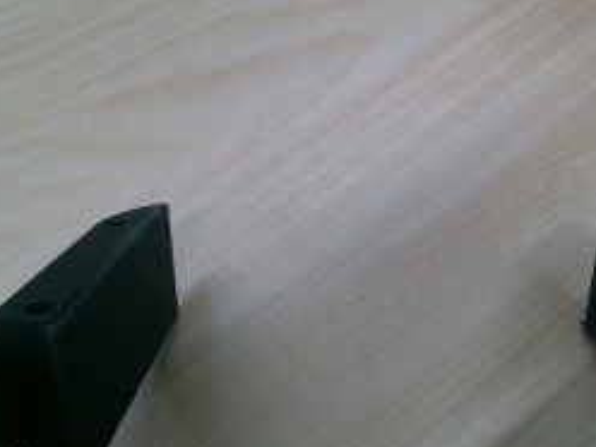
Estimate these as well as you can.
pixel [378, 272] compared to pixel [349, 32], nearer: pixel [378, 272]
pixel [325, 265] z distance from camera: 107 mm
pixel [376, 412]-pixel [392, 142] closer to camera: pixel [376, 412]
